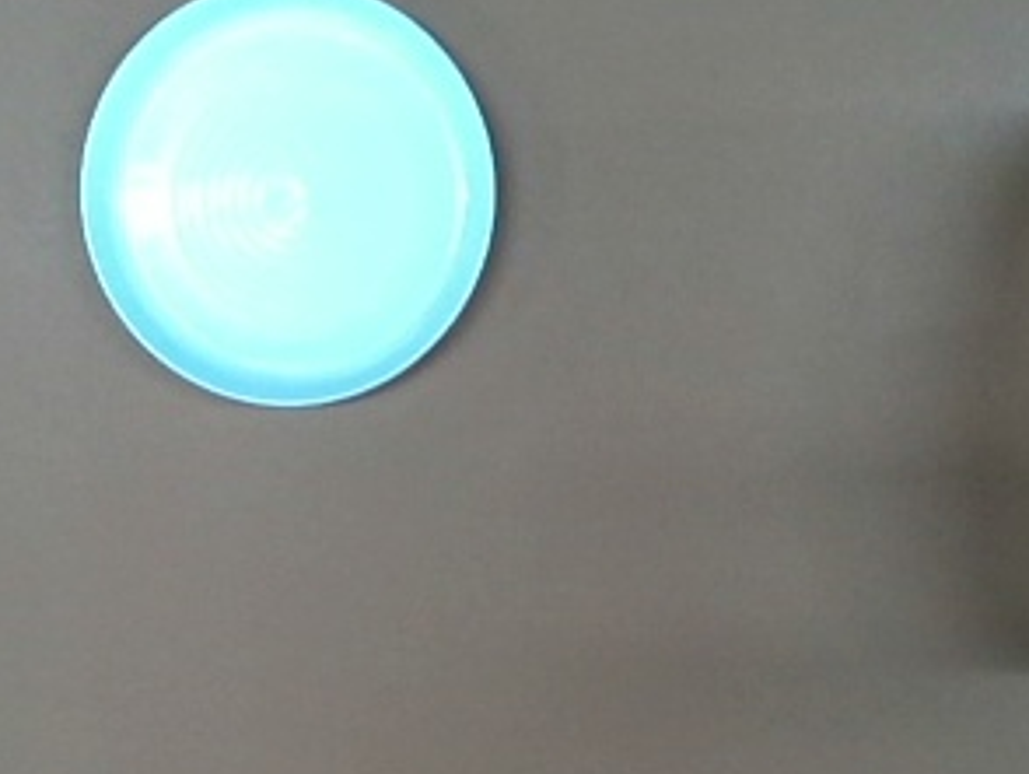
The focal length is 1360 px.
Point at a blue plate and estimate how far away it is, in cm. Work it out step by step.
Pixel: (288, 159)
Edge pixels: (82, 192), (495, 192)
Size in the image = 495 - 82 = 413 px
True size ≈ 18.5 cm
Depth = focal length · true size / size in the image = 1360 · 18.5 / 413 = 60.9 cm
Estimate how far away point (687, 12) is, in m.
0.60
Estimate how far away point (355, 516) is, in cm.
64.4
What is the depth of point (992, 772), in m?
0.65
